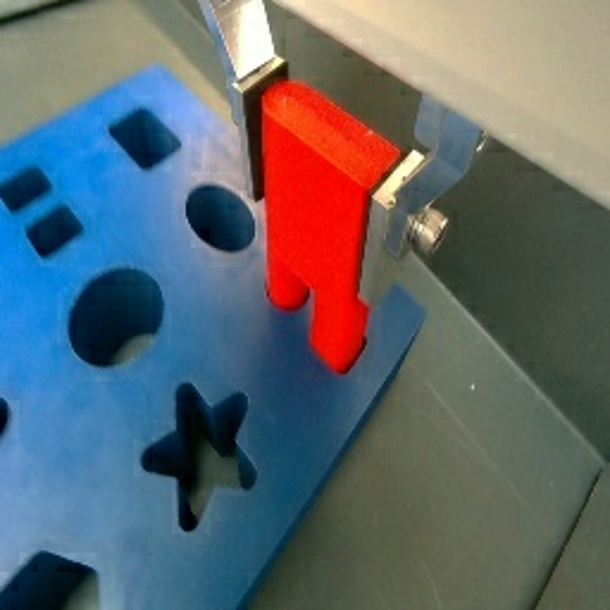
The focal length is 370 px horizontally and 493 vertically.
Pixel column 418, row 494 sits 199 mm from the camera.
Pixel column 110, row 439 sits 149 mm from the camera.
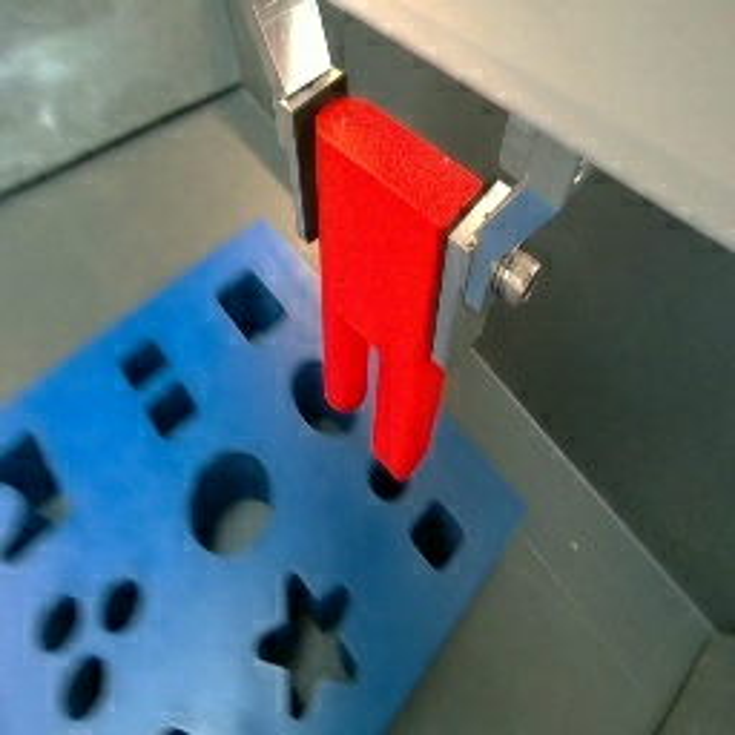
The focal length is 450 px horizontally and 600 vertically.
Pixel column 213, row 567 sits 214 mm from the camera.
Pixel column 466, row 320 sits 122 mm from the camera.
